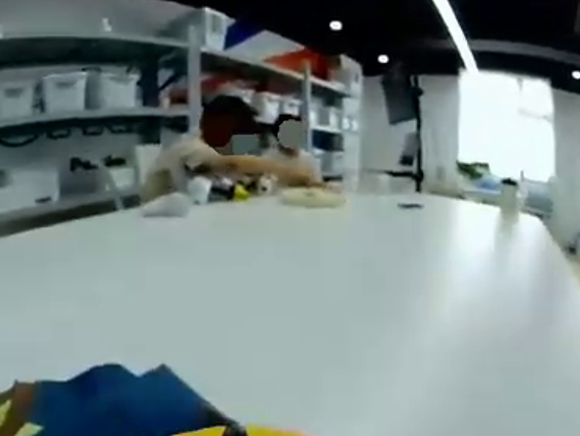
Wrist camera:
What's the camera-distance offset of the point at column 372, row 188 beyond the point at column 24, row 352 in millimetres? Answer in a sentence.
=> The camera's distance to the point at column 372, row 188 is greater than its distance to the point at column 24, row 352 by 1397mm.
Need the farther of the point at column 160, row 289 and the point at column 54, row 355 from the camera. Answer in a sentence.
=> Checking the point at column 160, row 289 against the point at column 54, row 355, the farther from the camera turns out to be the point at column 160, row 289.
Work out how far the point at column 367, row 99 is from the camera's viewpoint. I need it in millimetres. Answer in a sentence.
=> The camera depth at the point at column 367, row 99 is 5458mm.
